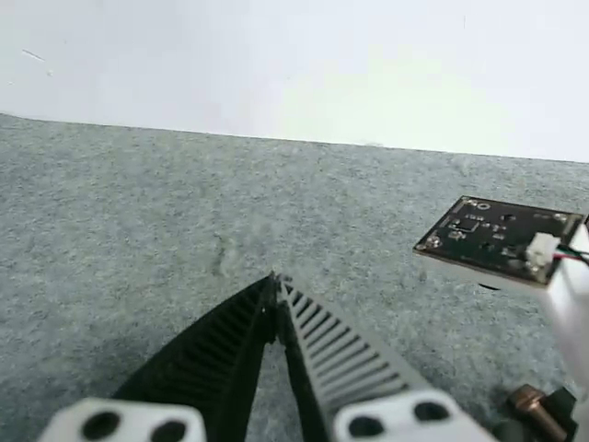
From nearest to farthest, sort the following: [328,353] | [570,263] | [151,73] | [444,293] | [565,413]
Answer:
[328,353]
[570,263]
[565,413]
[444,293]
[151,73]

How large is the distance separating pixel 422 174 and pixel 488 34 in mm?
141

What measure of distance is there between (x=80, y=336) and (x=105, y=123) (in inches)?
12.23

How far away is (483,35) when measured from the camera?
1.284ft

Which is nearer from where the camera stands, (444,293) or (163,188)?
(444,293)

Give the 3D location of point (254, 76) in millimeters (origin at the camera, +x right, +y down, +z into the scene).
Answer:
(-42, -151, 437)

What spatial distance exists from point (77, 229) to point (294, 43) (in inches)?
10.38

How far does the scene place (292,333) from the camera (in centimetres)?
10.6

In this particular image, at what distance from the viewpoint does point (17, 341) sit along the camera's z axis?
0.246 m

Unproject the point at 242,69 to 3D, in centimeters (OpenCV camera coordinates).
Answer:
(-5.4, -15.8, 43.4)

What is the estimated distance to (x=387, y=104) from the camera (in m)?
0.441

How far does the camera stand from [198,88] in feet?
1.478

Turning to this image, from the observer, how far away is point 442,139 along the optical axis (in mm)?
458

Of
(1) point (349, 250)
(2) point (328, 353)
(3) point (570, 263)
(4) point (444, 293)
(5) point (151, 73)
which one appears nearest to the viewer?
(2) point (328, 353)

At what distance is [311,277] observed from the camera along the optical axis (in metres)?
0.297

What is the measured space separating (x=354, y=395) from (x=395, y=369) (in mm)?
11

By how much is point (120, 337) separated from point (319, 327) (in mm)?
188

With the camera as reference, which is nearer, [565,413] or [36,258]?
[565,413]

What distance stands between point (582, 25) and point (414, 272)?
0.287 m

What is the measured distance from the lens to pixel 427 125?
450mm

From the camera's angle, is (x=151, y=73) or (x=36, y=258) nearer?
(x=36, y=258)

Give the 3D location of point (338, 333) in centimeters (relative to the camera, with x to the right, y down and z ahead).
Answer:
(1.1, 2.8, 10.2)

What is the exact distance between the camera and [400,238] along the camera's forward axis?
0.337 metres
